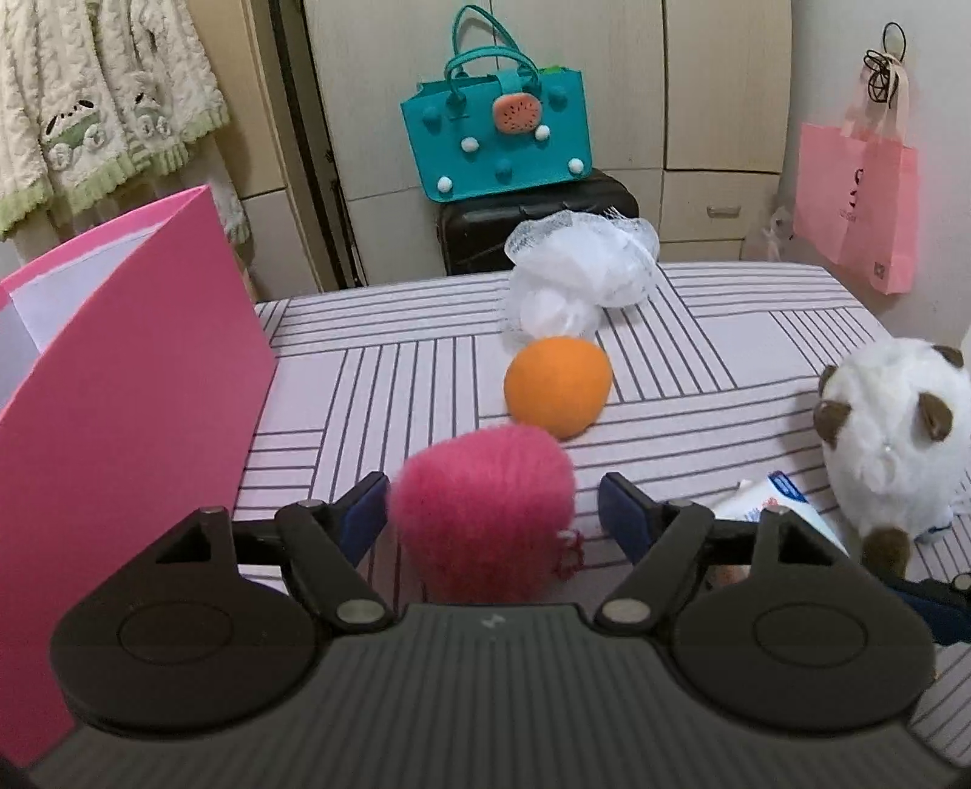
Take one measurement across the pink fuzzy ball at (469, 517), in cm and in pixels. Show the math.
True span ≈ 5.5 cm
Edge pixels: (392, 526), (575, 506)
Span in pixels = √((575 - 392)² + (526 - 506)²) = 184 px
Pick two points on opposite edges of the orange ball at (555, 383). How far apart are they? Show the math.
True span ≈ 4.2 cm
Edge pixels: (510, 364), (605, 404)
Span in pixels = √((605 - 510)² + (404 - 364)²) = 103 px
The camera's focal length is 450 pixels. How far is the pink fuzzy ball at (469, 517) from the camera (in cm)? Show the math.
Depth = focal length · true span / span in pixels = 450 · 5.5 / 184 = 13.5 cm
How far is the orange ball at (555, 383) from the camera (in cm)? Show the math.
Depth = focal length · true span / span in pixels = 450 · 4.2 / 103 = 18.3 cm
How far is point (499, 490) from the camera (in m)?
0.126
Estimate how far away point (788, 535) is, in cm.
7.7
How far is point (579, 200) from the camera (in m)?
0.722
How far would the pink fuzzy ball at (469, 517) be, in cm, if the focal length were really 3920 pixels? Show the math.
Depth = focal length · true span / span in pixels = 3920 · 5.5 / 184 = 117.2 cm
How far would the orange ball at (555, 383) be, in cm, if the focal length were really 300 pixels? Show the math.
Depth = focal length · true span / span in pixels = 300 · 4.2 / 103 = 12.2 cm
